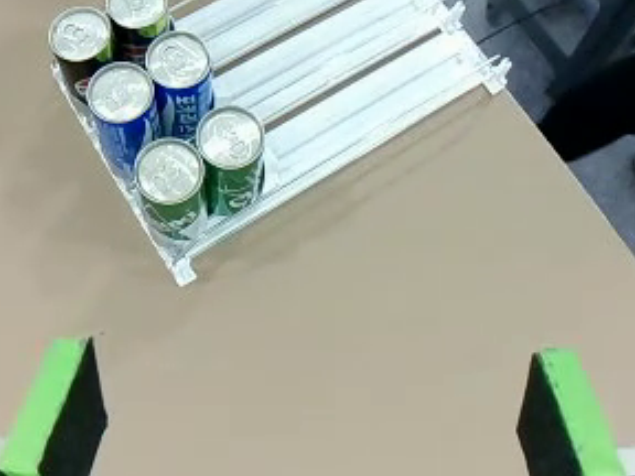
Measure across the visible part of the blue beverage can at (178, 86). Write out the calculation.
Physical span ≈ 4.3 cm
Edges: (156, 92), (210, 79)
Span in the image = √((210 − 156)² + (92 − 79)²) = 56 px
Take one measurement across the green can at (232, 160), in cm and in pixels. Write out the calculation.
Physical span ≈ 4.5 cm
Edges: (203, 160), (263, 160)
Span in the image = 263 − 203 = 60 px
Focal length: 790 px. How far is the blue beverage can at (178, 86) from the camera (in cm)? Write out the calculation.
Distance = focal length × physical span ÷ span in the image = 790 × 4.3 ÷ 56 = 60.7 cm
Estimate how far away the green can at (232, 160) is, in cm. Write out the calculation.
Distance = focal length × physical span ÷ span in the image = 790 × 4.5 ÷ 60 = 59.2 cm
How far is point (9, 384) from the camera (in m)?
0.639
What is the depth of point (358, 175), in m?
0.736
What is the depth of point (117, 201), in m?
0.711
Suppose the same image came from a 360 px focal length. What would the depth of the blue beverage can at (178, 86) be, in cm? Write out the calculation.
Distance = focal length × physical span ÷ span in the image = 360 × 4.3 ÷ 56 = 27.6 cm
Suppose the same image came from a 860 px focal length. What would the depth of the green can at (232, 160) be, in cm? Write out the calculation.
Distance = focal length × physical span ÷ span in the image = 860 × 4.5 ÷ 60 = 64.5 cm
